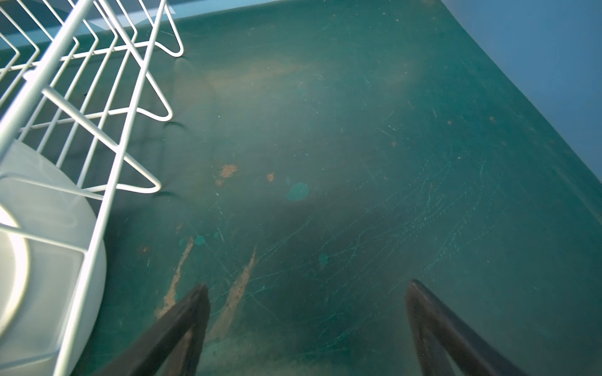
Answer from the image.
1. Can you tell if the surface at column 259, row 84 is more than 400 mm away from the camera? Reply YES or NO.
NO
2. The surface at column 210, row 21 vs the surface at column 367, row 268: is the first one farther from the camera? Reply YES or NO.
YES
3. How far into the scene is the surface at column 432, row 267, counting from the camera? Answer in a sentence.
It's 148 mm away.
4. Farther one, the surface at column 526, row 146 or the surface at column 382, row 46? Tell me briefly.
The surface at column 382, row 46, by depth.
5. How far into the scene is the surface at column 444, row 325, counting from the camera? Tell me briefly.
Maybe 69 mm.
